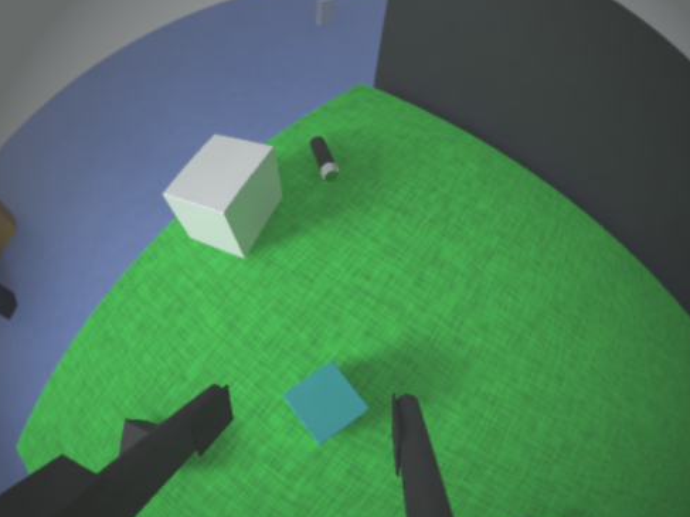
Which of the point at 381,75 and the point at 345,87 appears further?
the point at 345,87

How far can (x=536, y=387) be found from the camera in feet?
0.828

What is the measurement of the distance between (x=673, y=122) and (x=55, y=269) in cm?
213.2

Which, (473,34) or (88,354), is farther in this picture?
(473,34)

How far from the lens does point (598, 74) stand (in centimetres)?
26.9

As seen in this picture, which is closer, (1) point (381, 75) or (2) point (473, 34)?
(2) point (473, 34)

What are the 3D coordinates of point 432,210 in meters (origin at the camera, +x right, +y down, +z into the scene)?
(0.106, -0.060, 0.355)

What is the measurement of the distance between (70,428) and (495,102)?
759 millimetres

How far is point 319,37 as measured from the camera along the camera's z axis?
2.219 metres

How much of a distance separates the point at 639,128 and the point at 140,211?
5.578 feet

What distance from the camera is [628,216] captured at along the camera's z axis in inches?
14.56

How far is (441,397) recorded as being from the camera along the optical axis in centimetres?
25.0

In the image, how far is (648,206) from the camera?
32.7 cm

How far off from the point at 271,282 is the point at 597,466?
0.432 m

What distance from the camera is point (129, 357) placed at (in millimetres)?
252

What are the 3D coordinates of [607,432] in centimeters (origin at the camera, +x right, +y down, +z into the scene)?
(31.0, 20.4, 21.9)

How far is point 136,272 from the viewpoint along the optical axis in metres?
0.299

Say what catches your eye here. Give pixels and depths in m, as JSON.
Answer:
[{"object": "battery", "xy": [325, 159], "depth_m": 0.359}, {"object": "box", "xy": [227, 193], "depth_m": 0.253}, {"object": "cube", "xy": [326, 402], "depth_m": 0.204}]
